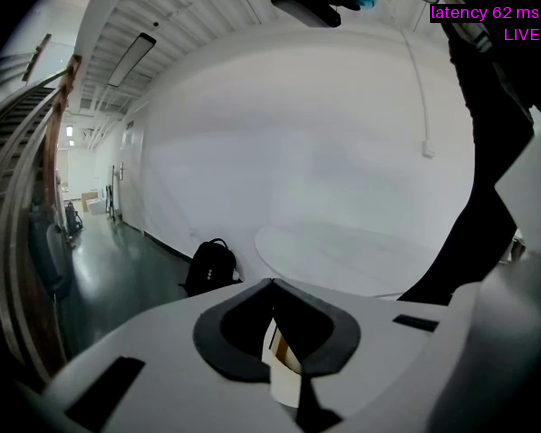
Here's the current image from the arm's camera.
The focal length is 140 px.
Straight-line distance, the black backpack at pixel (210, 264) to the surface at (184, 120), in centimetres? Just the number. 126.4
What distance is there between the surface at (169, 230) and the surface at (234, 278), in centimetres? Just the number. 99.9
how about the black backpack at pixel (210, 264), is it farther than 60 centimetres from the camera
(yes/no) yes
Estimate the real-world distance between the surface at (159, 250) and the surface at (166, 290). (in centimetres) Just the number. 73.7
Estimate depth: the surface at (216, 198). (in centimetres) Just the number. 101.8
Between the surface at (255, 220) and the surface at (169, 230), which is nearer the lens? surface at (255, 220)
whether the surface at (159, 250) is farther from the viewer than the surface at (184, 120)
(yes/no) yes
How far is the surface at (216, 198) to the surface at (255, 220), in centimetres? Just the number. 36.7
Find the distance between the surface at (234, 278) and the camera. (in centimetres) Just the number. 101.1
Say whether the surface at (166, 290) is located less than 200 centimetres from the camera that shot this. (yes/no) yes
